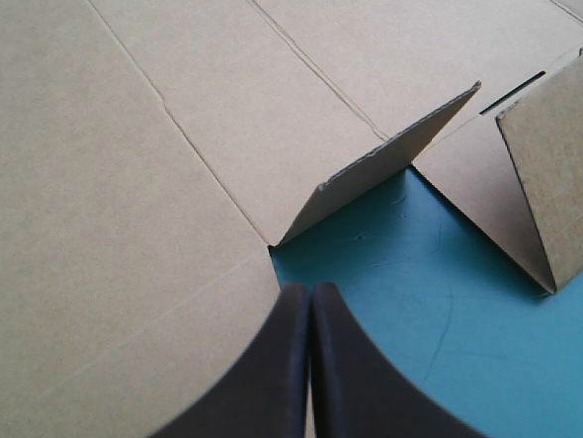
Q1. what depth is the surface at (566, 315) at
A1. 0.248 metres

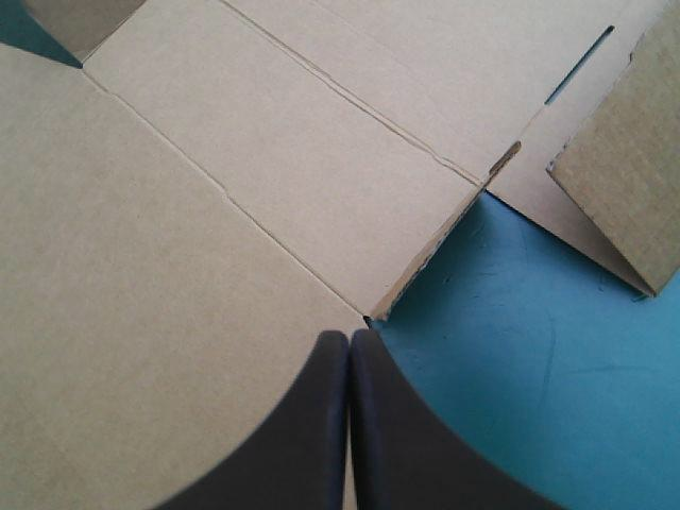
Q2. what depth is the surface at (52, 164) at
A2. 0.371 metres

